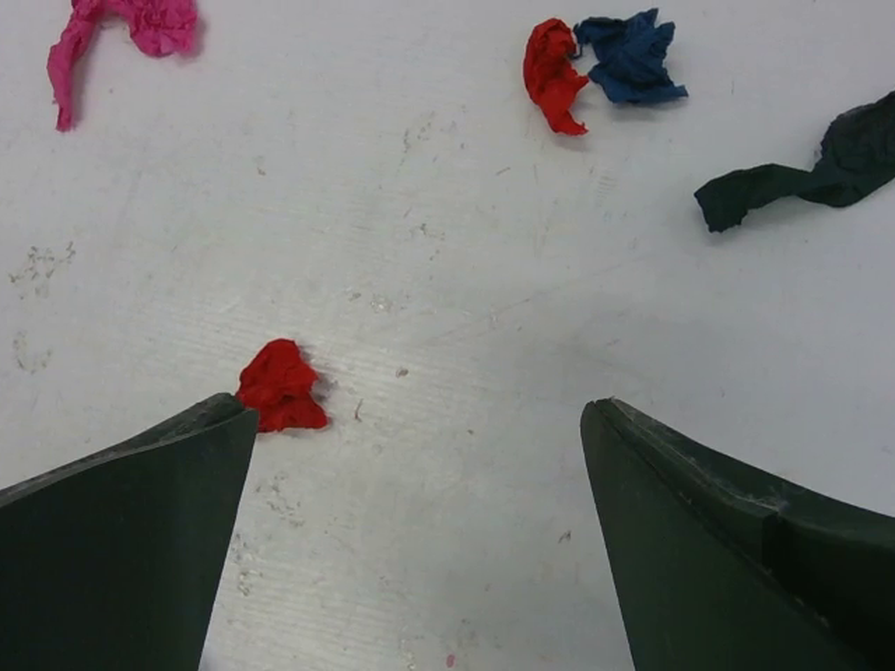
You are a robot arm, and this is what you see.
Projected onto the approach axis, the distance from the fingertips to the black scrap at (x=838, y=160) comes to 17 cm.
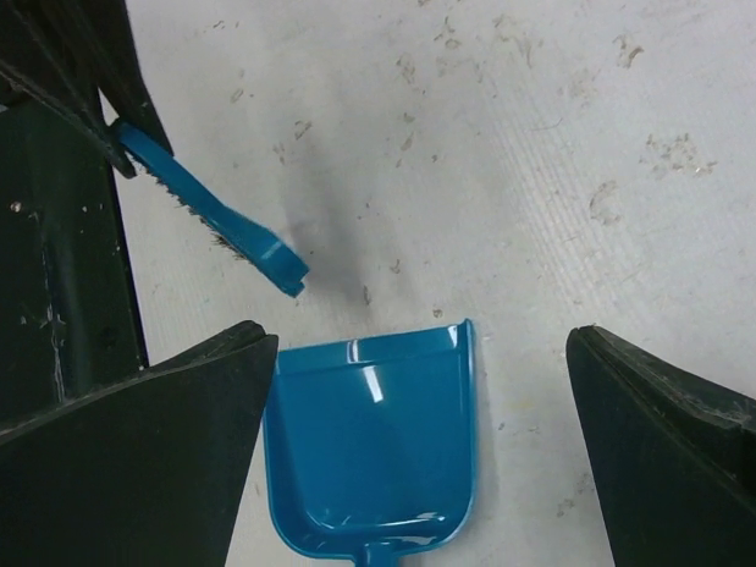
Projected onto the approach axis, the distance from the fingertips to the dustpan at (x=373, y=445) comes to 4 cm.
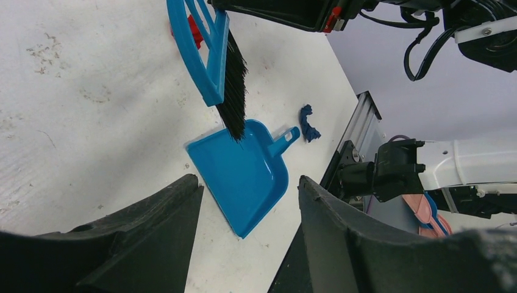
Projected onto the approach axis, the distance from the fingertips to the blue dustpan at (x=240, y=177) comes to 11 cm.
